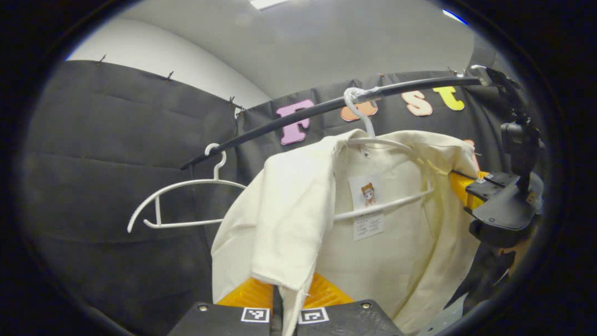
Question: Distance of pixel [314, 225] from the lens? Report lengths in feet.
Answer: 0.4 feet

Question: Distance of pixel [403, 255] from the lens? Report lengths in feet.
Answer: 0.7 feet

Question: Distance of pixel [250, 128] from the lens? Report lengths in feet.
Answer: 4.4 feet

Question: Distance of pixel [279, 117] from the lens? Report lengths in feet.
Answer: 4.2 feet

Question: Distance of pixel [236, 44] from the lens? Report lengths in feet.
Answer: 5.4 feet

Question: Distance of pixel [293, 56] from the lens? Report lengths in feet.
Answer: 6.3 feet

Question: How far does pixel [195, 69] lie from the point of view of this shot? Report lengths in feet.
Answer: 4.4 feet

